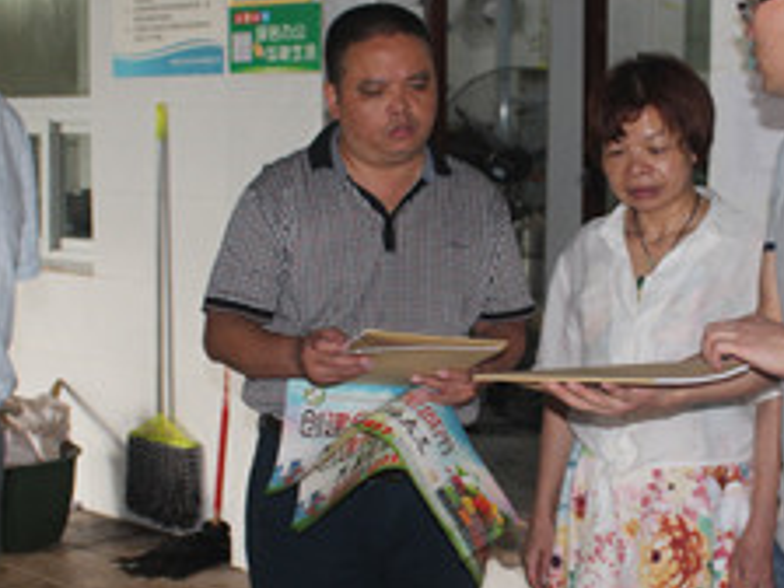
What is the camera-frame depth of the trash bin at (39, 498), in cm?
501.6
